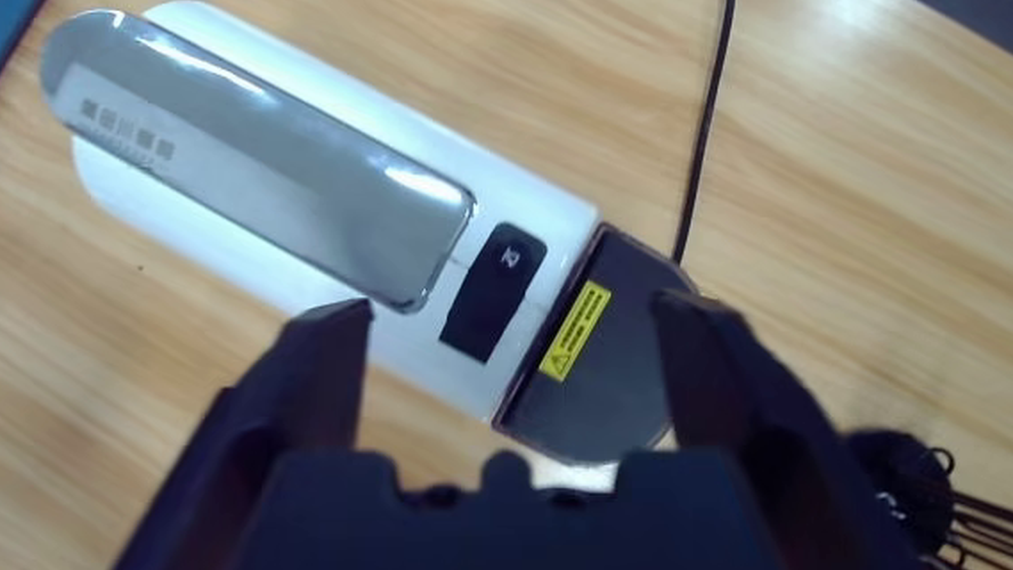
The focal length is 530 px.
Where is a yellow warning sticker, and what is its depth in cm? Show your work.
Position in the image: (583, 319)
Endpoints: (550, 375), (601, 285)
Size in the image = sqrt((601 - 550)**2 + (375 - 285)**2) = 103 px
Real size ~ 4.6 cm
Distance = focal length * real size / size in the image = 530 * 4.6 / 103 = 23.7 cm
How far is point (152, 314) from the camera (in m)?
0.414
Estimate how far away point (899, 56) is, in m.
0.399
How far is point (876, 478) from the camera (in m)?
0.381
